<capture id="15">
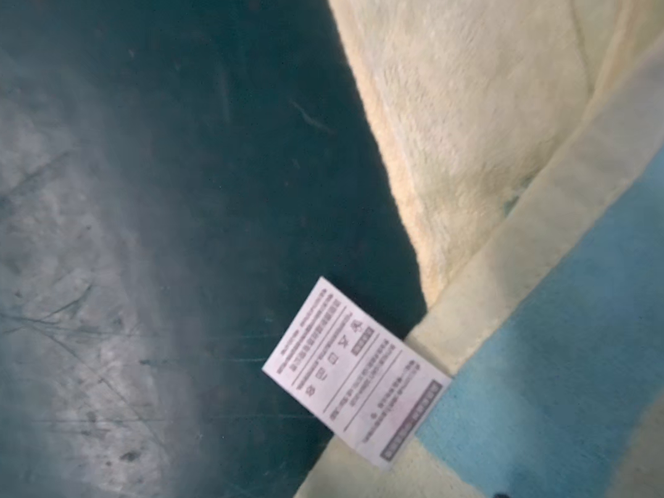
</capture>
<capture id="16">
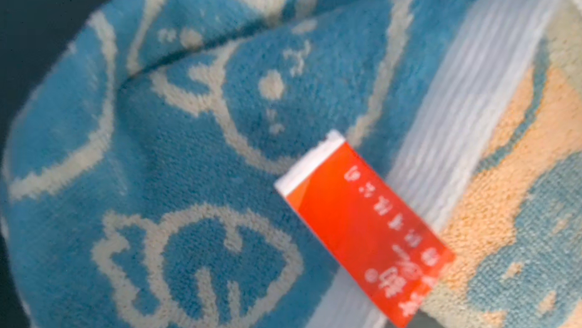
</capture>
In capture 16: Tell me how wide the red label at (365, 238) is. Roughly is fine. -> 18 mm
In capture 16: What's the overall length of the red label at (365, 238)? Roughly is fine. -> 38 mm
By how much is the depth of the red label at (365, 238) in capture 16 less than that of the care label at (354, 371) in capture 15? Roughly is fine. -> 26 mm
